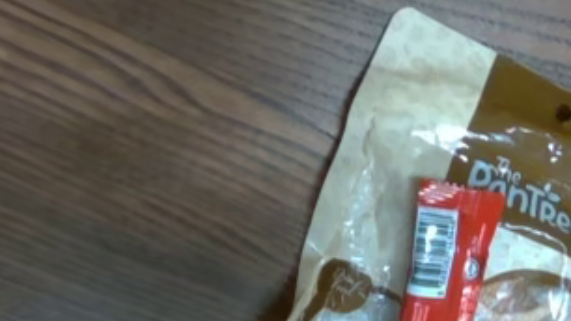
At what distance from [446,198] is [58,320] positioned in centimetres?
16.2

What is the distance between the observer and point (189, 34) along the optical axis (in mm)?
239

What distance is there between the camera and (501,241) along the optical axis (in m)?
0.221

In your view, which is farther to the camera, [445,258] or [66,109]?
[66,109]

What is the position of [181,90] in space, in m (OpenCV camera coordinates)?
(-0.039, -0.026, 0.241)

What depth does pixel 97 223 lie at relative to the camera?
0.805 ft

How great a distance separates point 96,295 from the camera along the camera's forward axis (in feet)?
0.815

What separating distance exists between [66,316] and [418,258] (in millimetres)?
143

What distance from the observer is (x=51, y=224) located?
0.245m

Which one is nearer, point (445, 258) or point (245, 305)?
point (445, 258)

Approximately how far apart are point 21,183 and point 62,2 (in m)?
0.069

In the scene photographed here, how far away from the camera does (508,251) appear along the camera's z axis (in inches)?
8.73

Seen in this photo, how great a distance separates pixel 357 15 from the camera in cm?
24.0

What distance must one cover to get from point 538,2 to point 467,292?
119 millimetres

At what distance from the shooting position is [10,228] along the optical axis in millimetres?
245

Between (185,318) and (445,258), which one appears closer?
(445,258)

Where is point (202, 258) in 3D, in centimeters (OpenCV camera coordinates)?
(-3.3, 4.0, 24.8)

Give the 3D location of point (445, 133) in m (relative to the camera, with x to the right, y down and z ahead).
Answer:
(0.061, -0.010, 0.227)

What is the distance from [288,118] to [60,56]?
0.087 metres

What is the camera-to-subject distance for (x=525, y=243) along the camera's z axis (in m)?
0.222

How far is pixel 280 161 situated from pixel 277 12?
0.186 feet
